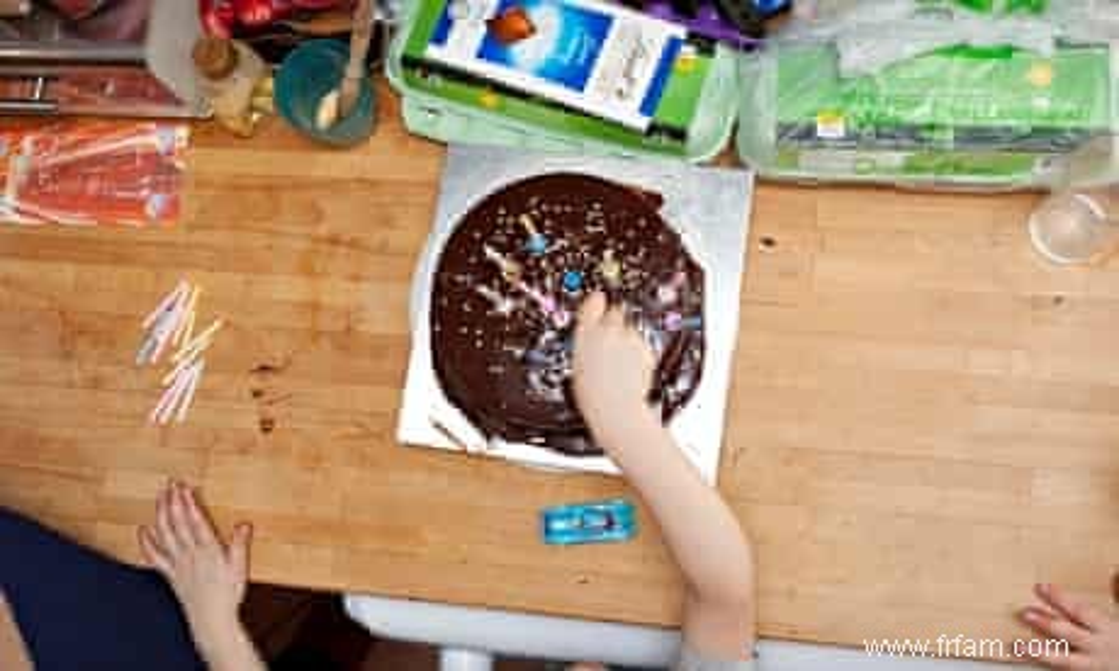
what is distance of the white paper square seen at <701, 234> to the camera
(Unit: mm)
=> Somewhere near 1267 mm.
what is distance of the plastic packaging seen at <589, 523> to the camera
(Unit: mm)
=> Somewhere near 1226 mm.
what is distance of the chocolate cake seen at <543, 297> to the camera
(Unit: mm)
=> Somewhere near 1273 mm.
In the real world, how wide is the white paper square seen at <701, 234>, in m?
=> 0.292 m wide.
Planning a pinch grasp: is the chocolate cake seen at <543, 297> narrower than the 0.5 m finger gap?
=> yep
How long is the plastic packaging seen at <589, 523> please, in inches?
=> 2.9 in.
